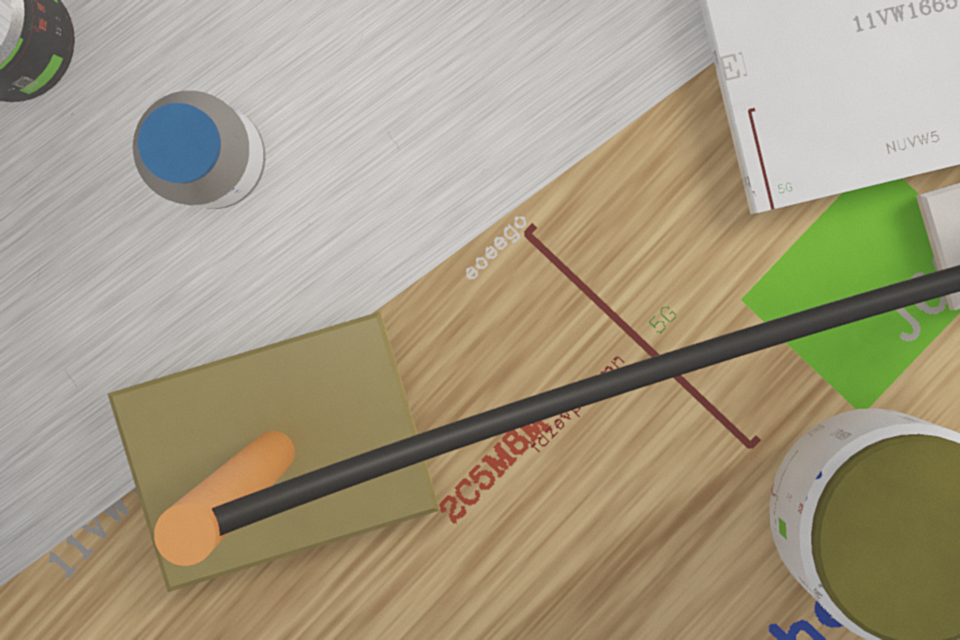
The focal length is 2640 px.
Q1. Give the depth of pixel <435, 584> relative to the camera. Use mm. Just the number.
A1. 1131

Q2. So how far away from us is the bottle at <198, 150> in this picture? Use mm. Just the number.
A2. 992

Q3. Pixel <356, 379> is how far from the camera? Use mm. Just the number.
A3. 1113

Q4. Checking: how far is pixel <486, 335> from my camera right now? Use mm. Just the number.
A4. 1129

